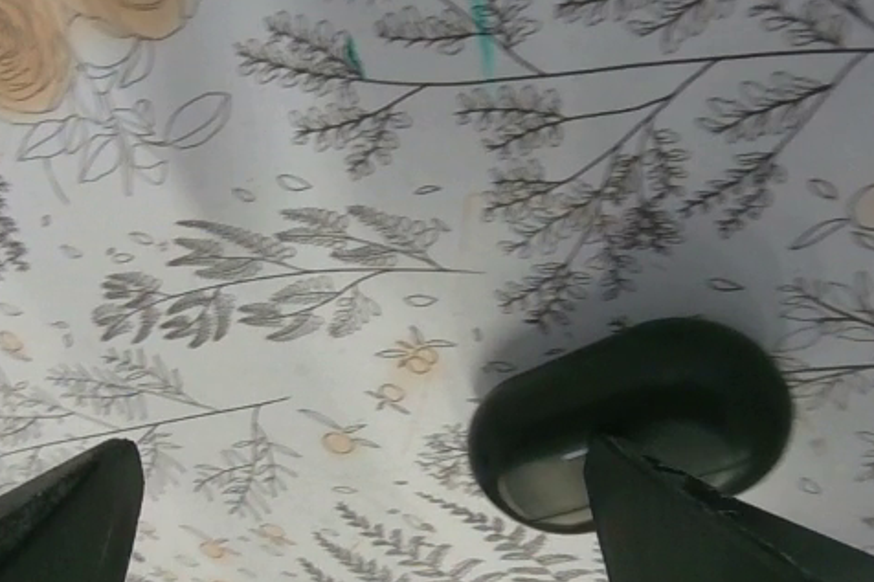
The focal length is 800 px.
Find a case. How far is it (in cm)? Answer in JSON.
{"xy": [628, 402], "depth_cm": 14.8}
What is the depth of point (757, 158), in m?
0.130
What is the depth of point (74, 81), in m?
0.170
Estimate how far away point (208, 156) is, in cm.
17.0
